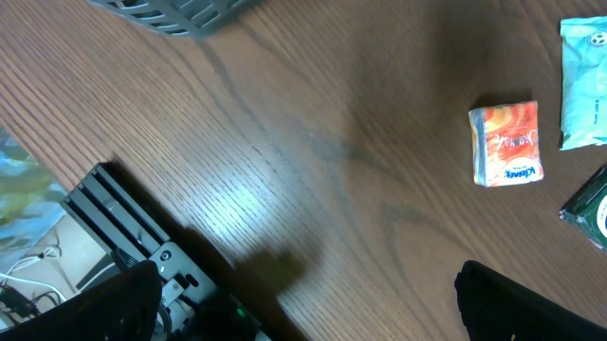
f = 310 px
(1) Would moving the gripper 10 cm in its pointing direction leave it still before the orange packet @ (505, 124)? Reply YES or NO.
Solution: YES
(2) How far forward along the gripper's pointing direction does the dark green packet @ (584, 208) sit relative to the gripper's fingertips in centimetres? Round it. Number only.
Solution: 17
(3) Is it a move to the right to line the TCP up with the dark green packet @ (584, 208)? Reply YES or NO.
Solution: YES
(4) Identify whether the orange packet @ (505, 124) is left or right of the gripper in the image.
Solution: right
